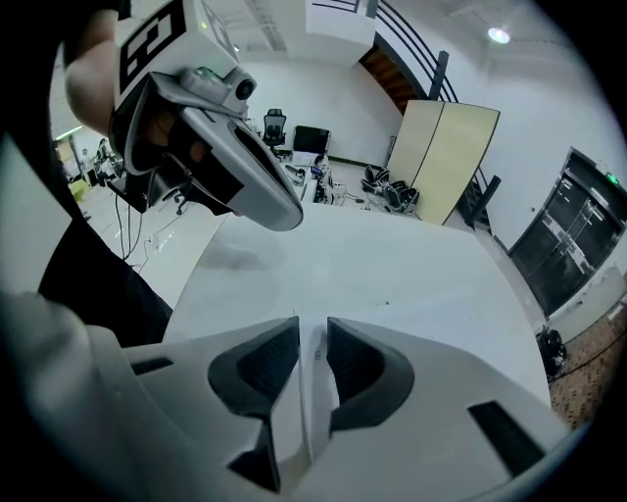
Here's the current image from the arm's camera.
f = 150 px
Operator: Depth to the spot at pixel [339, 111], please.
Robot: ~2.87 m
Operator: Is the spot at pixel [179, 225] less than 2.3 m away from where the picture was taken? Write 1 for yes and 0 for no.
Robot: 1
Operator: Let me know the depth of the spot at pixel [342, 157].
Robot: ~3.71 m
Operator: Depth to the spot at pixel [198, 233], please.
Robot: ~1.38 m
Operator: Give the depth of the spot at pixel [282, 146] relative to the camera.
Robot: ~3.43 m
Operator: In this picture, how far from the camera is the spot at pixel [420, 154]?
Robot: ~1.83 m
